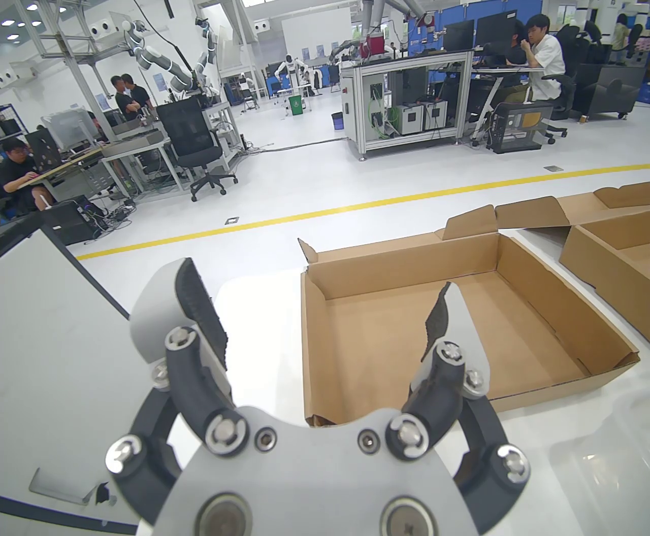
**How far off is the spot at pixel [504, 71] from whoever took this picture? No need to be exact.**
Around 86 inches.

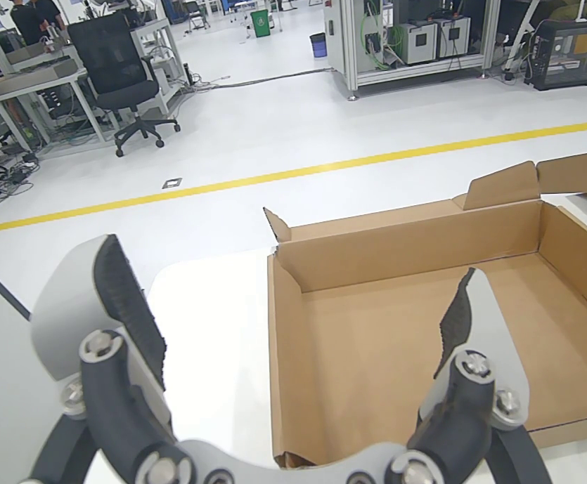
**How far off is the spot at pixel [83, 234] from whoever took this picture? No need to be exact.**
Around 80 inches.

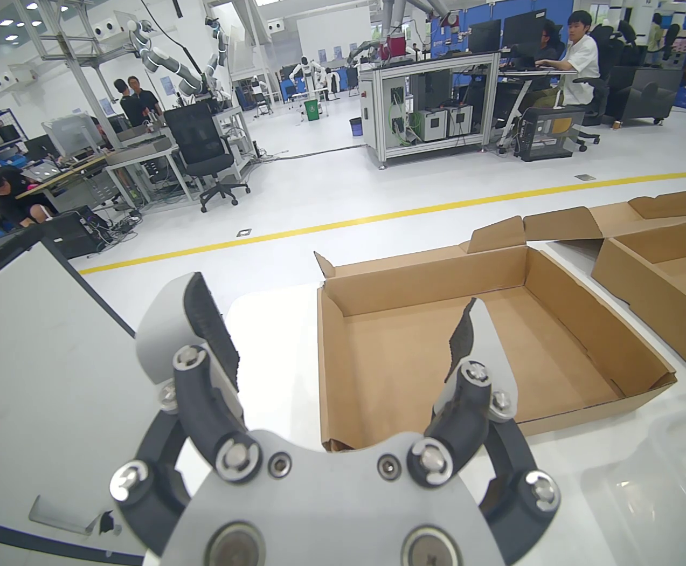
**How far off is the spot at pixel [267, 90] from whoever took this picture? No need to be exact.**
Around 227 inches.

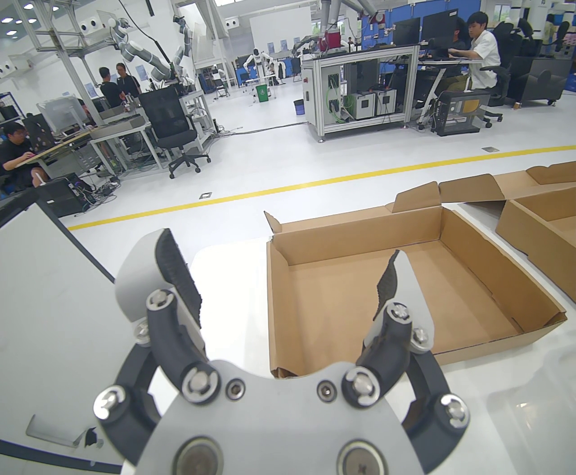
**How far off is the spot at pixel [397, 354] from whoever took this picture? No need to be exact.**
Around 3 inches.

